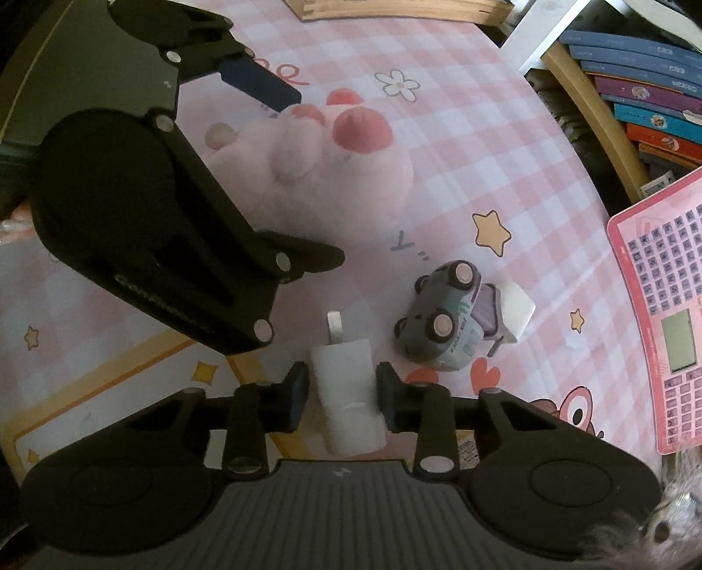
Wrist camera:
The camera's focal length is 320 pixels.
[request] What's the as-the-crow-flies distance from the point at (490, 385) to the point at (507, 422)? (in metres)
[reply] About 0.146 metres, straight-line.
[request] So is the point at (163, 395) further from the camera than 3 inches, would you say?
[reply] yes
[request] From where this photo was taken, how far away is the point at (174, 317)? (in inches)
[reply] 3.3 inches.
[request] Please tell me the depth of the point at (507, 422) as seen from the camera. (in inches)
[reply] I'd say 2.7 inches.
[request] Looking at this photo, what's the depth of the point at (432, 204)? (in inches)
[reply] About 8.4 inches from the camera.
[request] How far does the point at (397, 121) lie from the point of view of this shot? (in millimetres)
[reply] I'd estimate 222 millimetres.
